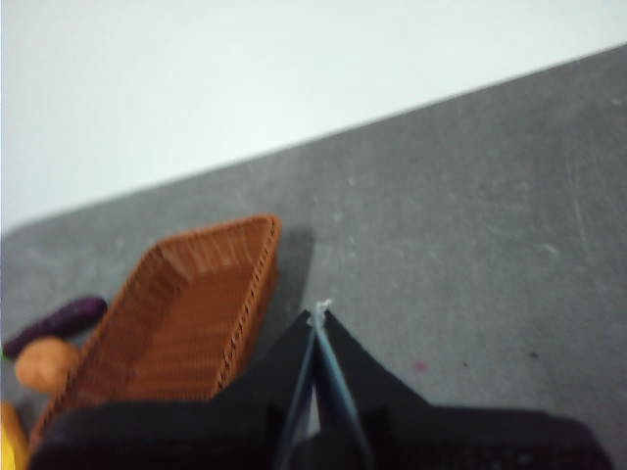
Question: Does the basket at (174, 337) lie left or right of the jaws?
Answer: Left.

Question: What's the approach-axis offset to the basket from the fingertips? No need to be exact.
Answer: Roughly 323 millimeters.

Question: Tell me the up/down offset of the basket relative to the end effector's line of sight in the wrist image. No need to be exact.
Answer: 227 millimeters down.

